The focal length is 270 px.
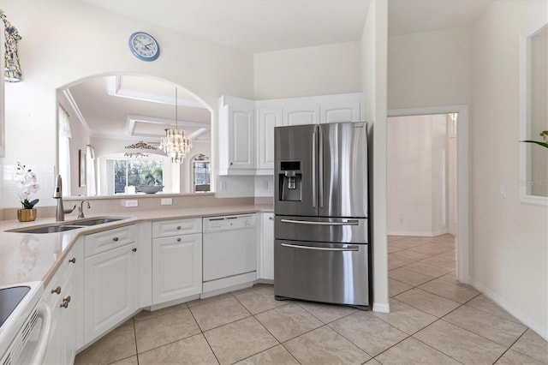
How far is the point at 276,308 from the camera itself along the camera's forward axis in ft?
8.19

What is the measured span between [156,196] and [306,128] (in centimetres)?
181

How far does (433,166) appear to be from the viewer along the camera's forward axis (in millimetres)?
5352

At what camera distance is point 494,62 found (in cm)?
260

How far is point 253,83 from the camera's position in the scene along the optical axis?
3.62 m

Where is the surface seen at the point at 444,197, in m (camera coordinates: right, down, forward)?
(3.55, 0.31, 5.52)

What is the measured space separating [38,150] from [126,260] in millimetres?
1304

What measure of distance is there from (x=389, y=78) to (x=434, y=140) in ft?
9.32

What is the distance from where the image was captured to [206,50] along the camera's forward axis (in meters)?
3.29

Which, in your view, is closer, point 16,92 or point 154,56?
point 16,92

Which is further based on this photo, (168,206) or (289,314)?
(168,206)

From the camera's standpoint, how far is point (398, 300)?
2609 millimetres

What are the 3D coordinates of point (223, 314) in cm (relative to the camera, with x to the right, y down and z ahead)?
(-46, 117, 238)

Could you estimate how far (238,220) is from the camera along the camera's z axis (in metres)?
2.83

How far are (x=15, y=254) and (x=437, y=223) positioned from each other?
20.2ft

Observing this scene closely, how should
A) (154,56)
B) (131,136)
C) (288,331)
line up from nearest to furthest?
(288,331) → (154,56) → (131,136)

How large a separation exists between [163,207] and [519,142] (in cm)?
347

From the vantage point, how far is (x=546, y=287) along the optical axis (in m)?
1.98

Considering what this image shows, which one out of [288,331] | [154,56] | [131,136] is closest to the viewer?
[288,331]

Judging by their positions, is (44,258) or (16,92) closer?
(44,258)

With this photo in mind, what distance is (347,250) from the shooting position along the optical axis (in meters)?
2.45

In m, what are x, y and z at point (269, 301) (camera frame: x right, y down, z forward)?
(-0.05, 1.18, 2.64)

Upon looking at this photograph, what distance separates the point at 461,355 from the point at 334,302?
977 millimetres
